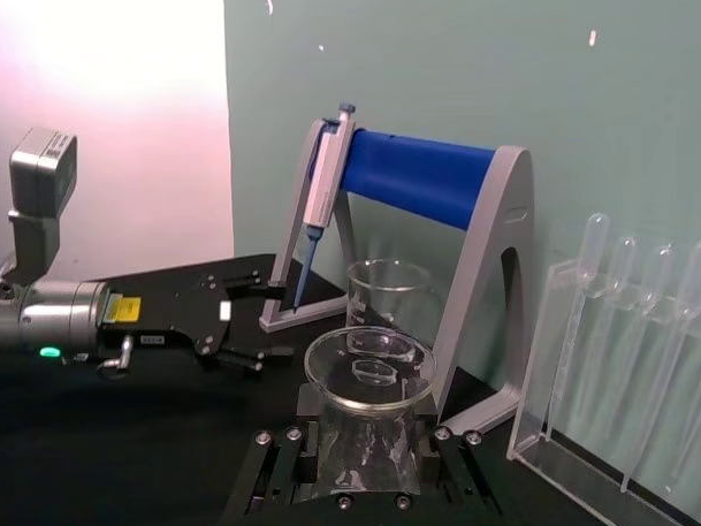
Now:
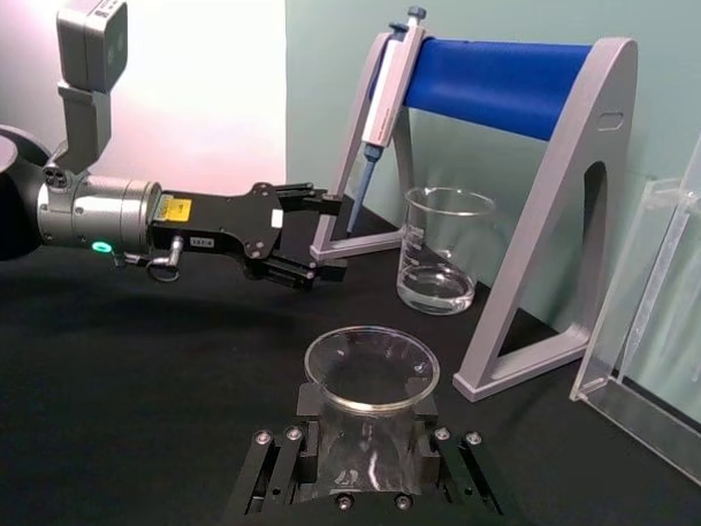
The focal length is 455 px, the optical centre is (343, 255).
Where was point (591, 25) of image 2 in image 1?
[496, 122]
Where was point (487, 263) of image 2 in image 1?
[426, 327]
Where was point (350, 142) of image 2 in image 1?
[292, 221]
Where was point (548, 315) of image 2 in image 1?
[484, 374]
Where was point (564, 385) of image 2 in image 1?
[502, 443]
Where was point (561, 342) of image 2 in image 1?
[496, 402]
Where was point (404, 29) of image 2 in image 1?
[336, 123]
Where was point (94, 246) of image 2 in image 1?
[42, 352]
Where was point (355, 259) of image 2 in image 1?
[303, 328]
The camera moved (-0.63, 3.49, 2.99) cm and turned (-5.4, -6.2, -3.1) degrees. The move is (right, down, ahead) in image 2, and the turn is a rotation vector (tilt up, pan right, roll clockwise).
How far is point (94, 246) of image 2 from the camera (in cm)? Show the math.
Match in image 1: (42, 352)
Lens distortion: small
Without the rotation = (42, 352) rotated by (5.4, 6.2, 3.1) degrees = (108, 290)
Parallax in y = 290 - 246 = 44 px
Pixels from centre = 290 - 255 = 35 px
Depth = (focal length * move down - pixels from centre * move ahead) / parallax = (455 * 3.49 - 35 * 2.99) / 44 = (1587.95 - 104.65) / 44 = 1483.3 / 44 = 33.7 cm
